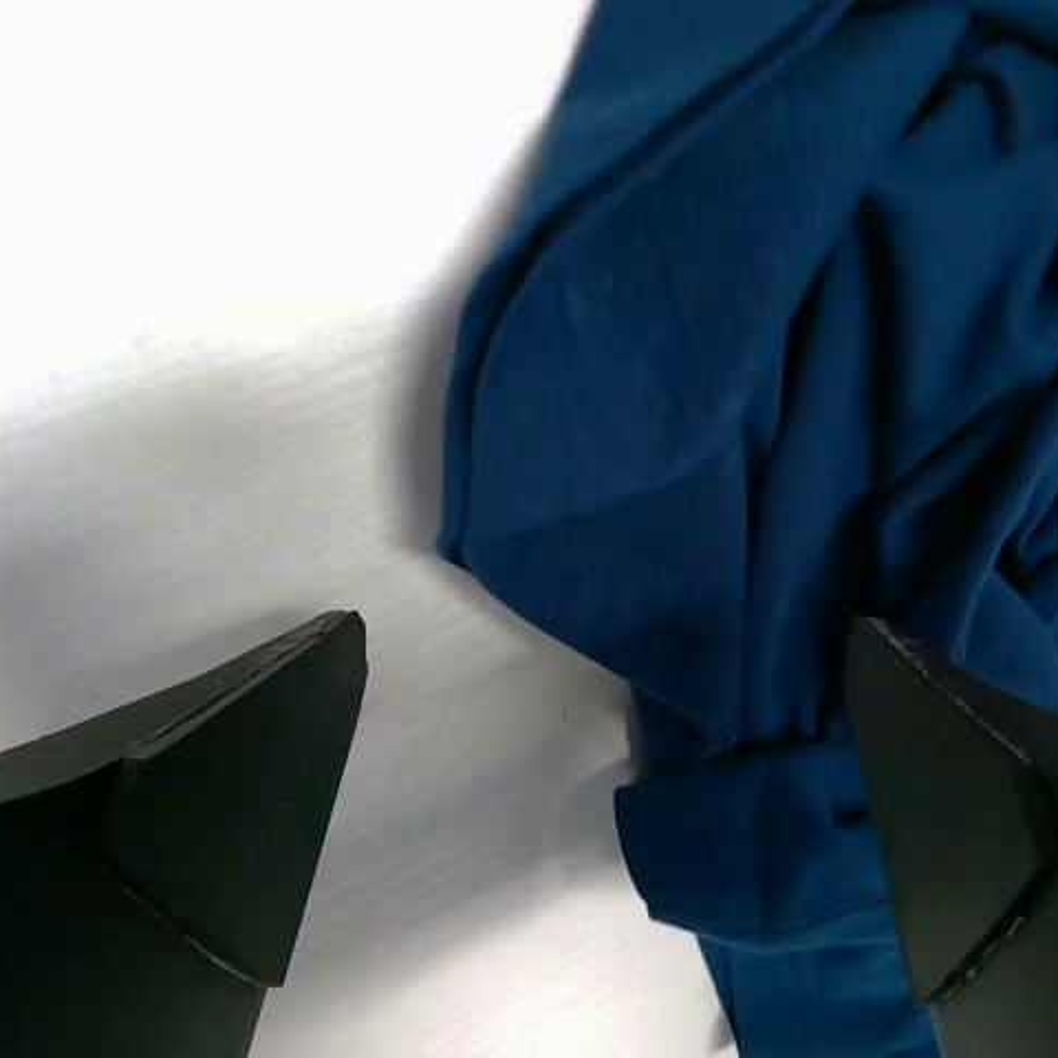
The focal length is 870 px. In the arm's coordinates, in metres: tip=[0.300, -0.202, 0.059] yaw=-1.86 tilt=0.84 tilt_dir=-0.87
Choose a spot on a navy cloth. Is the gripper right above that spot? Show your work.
Navy cloth: pixel (884, 309)
Spot straight below the gripper: (535, 597)
Offset right in the picture ≈ 0.072 m
Offset up in the picture ≈ 0.056 m
Picture right, in the arm's axes = (cos(yaw), sin(yaw)) = (cos(-1.86), sin(-1.86)) = (-0.285, -0.958)
Picture up, in the arm's axes = (-sin(yaw), cos(yaw)) = (0.958, -0.285)
Move = offset right × picture right + offset up × picture up = 0.072 × (-0.285, -0.958) + 0.056 × (0.958, -0.285) = (0.033, -0.085) m
Goal = tip + move = (0.300, -0.202) + (0.033, -0.085) = (0.333, -0.287) m
Length of the move = √(0.033² + (-0.085)²) = 0.091 m
Lined up (within 0.02 m)? 0.091 ≥ 0.02, so no
